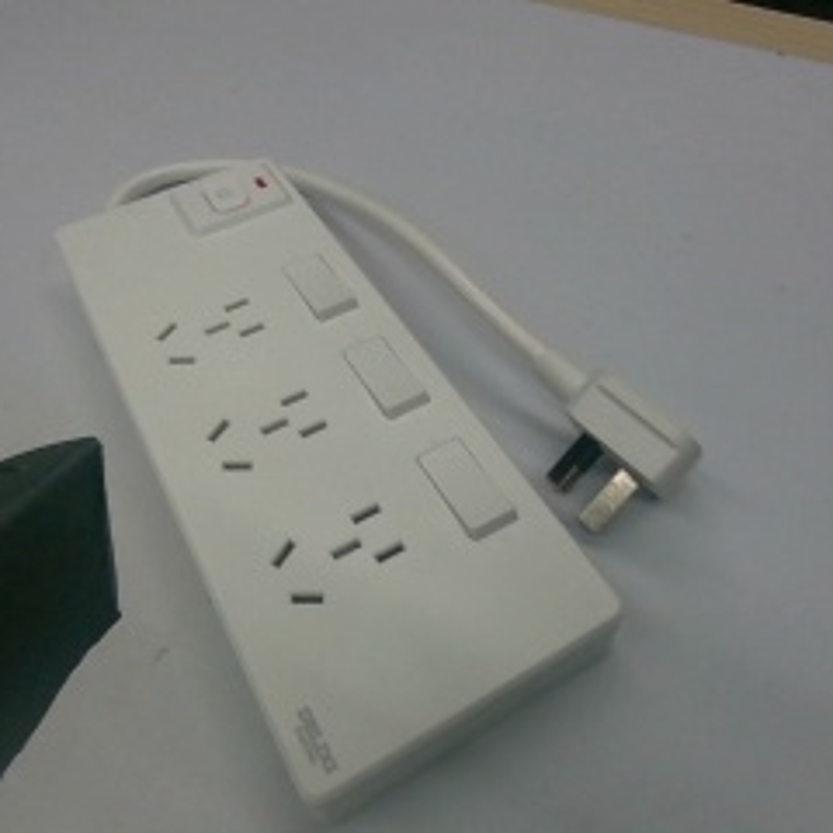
(1) For an arm entering from the right edge of the camera's view, which of the plug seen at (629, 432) or the power strip is first in line?
Solution: The plug
(2) Sweeping a vertical line from the image's left edge toward its right, would it reach the power strip before the plug?
Solution: Yes
